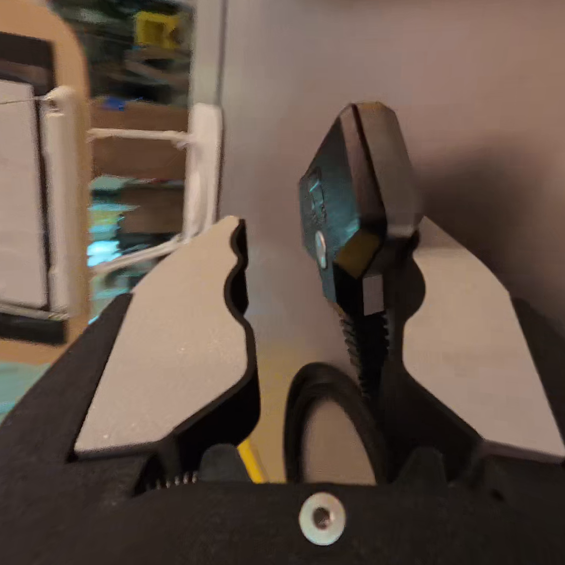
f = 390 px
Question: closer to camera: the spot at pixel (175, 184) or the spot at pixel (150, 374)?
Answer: The spot at pixel (150, 374)

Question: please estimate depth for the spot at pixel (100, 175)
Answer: 2876 millimetres

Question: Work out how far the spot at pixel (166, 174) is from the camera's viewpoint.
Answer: 3008 millimetres

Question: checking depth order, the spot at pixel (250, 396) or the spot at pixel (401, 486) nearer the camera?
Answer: The spot at pixel (401, 486)

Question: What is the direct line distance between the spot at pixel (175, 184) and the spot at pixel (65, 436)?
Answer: 3468 millimetres

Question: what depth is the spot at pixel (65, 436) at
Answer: 69 millimetres

